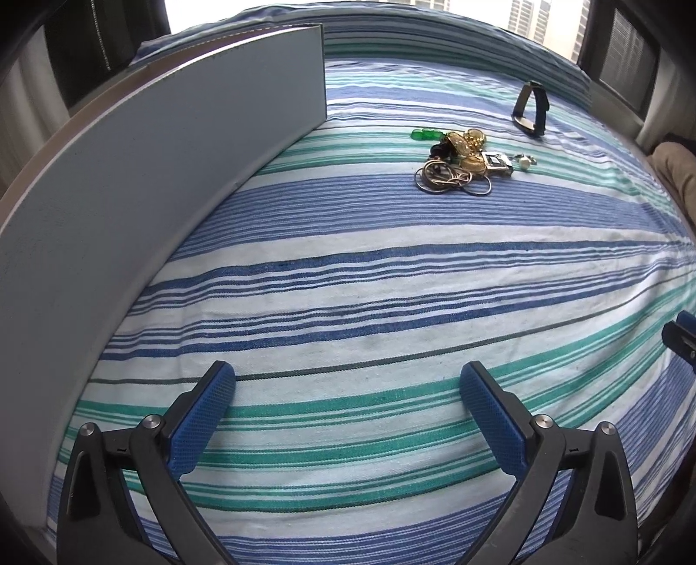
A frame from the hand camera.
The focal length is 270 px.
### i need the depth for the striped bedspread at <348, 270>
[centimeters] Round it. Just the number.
14

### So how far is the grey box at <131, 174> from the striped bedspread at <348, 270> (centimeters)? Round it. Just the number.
13

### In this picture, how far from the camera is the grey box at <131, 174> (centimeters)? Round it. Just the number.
9

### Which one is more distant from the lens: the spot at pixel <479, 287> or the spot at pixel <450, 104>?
spot at pixel <450, 104>

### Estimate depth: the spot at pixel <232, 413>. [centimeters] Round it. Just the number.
10

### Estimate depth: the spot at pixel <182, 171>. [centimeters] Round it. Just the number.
12

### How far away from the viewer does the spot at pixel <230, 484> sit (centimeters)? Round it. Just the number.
9

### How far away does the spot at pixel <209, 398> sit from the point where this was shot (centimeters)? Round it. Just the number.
8

